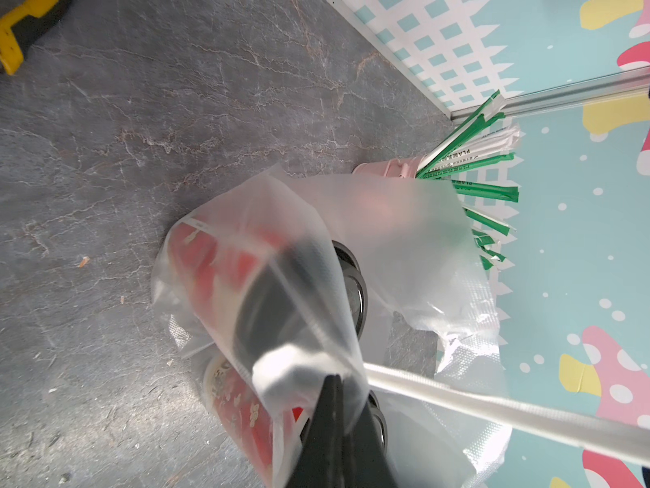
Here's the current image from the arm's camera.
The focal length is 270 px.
> What is the distance between the camera and the surface at x=642, y=382? Tell me briefly.
It's about 48.8 cm away.
> camera to the surface at x=583, y=83 distance pls
Tell me briefly.
I'd estimate 53.1 cm.
> Report the depth value at the surface at x=124, y=179. Tell me briefly.
Roughly 23.3 cm.
